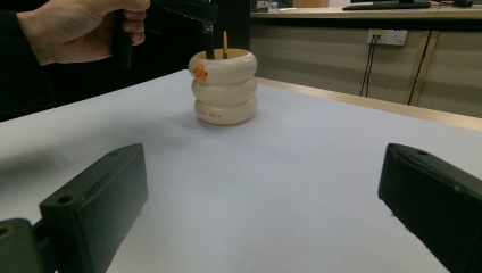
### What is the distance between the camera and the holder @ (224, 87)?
The camera is 346 millimetres from the holder @ (224, 87).

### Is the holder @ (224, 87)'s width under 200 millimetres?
yep

